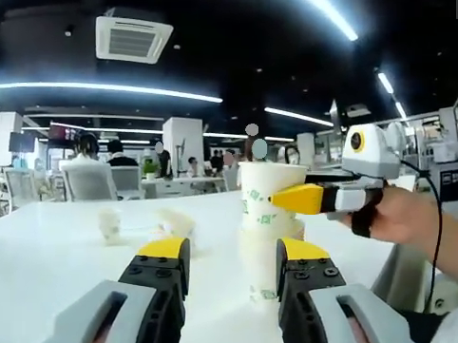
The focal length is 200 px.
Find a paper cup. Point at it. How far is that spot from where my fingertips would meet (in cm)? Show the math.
Where the fingertips would meet: pixel (234, 226), depth ~ 12.4 cm
Paper cup: pixel (263, 179), depth ~ 20.5 cm
Forward = object depth - fingertip depth = 20.5 - 12.4 = 8.1 cm
Right of the fingertips ~ 2.8 cm
Down from the fingertips ~ -1.9 cm
Total distance = sqrt(forward**2 + right**2 + down**2) = sqrt(8.1**2 + 2.8**2 + (-1.9)**2) = 8.8 cm
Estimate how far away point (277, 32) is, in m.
2.344
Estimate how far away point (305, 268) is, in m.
0.077
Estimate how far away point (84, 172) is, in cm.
107.0
